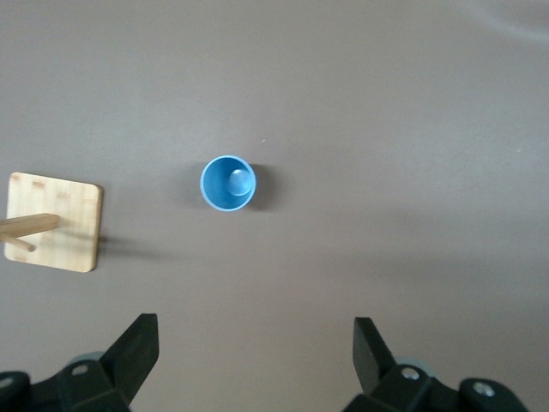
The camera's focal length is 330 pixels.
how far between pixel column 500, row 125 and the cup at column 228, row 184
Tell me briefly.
Roughly 469 millimetres in a straight line.
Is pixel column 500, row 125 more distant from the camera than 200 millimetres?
Yes
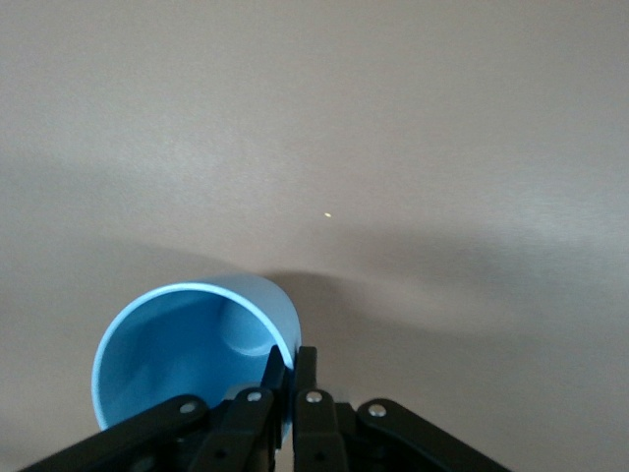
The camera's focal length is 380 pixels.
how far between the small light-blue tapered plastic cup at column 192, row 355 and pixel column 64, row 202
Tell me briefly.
Roughly 141 millimetres in a straight line.
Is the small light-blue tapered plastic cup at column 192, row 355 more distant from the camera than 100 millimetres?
Yes
